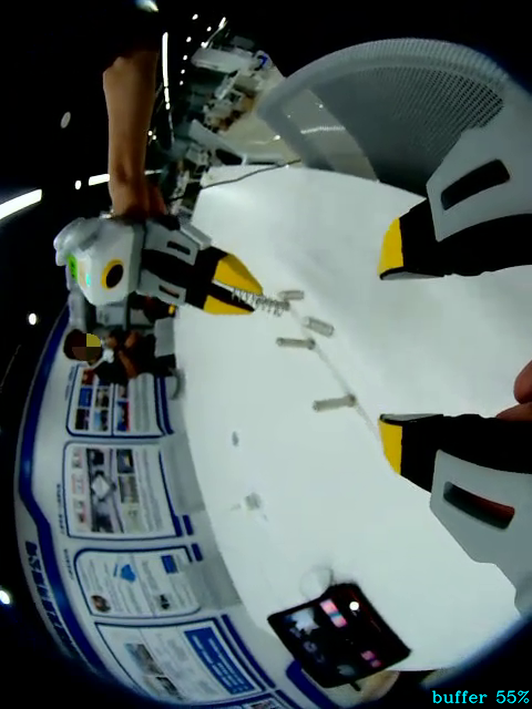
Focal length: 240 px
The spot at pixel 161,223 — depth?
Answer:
approx. 17 cm
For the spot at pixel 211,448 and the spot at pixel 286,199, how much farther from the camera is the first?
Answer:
approx. 33 cm
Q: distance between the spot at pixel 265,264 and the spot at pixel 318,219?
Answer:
approx. 17 cm
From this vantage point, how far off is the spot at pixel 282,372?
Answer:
approx. 39 cm
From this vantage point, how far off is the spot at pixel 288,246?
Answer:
approx. 39 cm
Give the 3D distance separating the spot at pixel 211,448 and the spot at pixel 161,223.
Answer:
approx. 72 cm
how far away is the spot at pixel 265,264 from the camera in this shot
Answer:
approx. 46 cm
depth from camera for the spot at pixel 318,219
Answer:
approx. 32 cm
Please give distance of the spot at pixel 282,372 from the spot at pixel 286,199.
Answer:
approx. 34 cm
